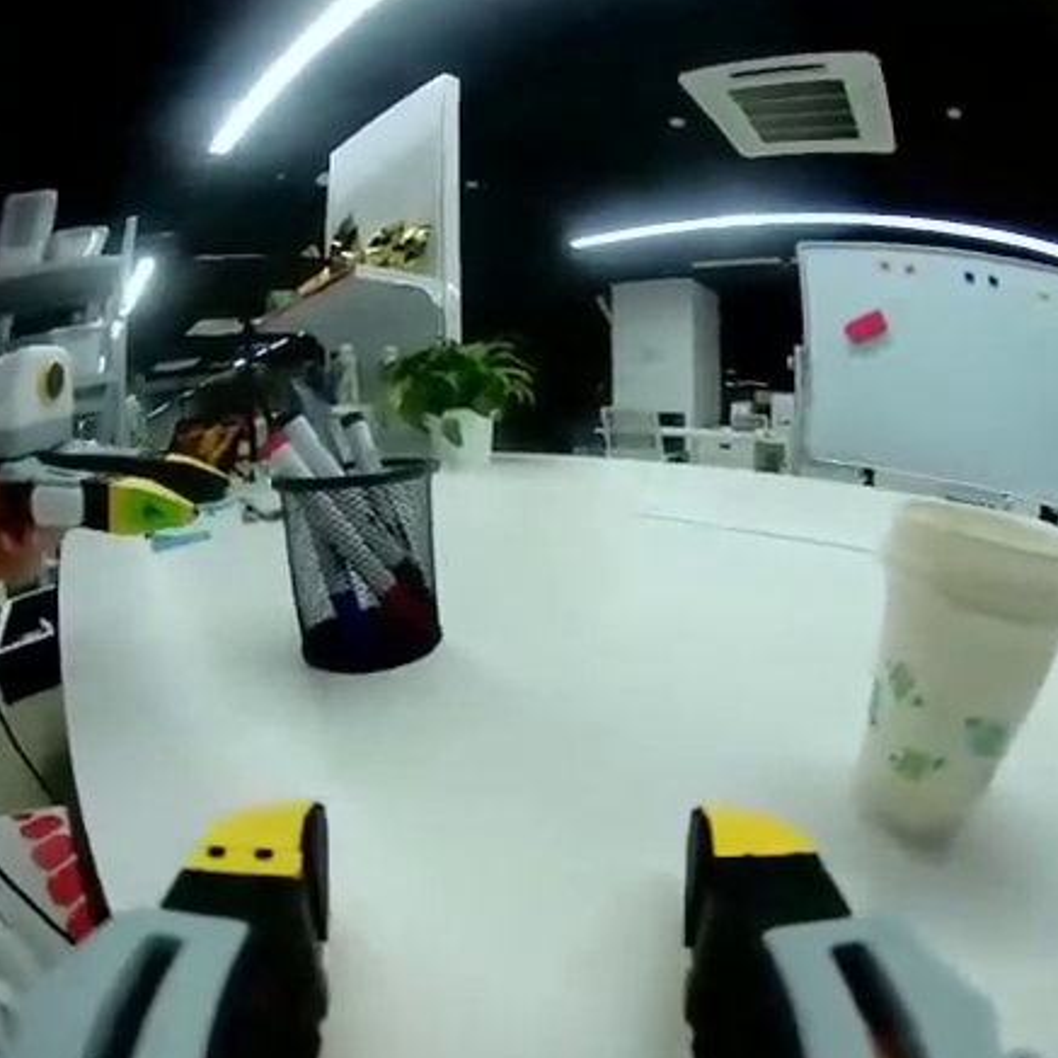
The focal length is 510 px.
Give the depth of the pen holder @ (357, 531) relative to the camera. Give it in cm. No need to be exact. 23 centimetres.
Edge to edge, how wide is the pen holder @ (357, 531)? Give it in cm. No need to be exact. 7 centimetres.
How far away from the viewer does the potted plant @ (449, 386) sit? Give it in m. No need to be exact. 1.03 metres.
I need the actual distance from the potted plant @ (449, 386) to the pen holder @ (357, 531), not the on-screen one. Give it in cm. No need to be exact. 89 centimetres.
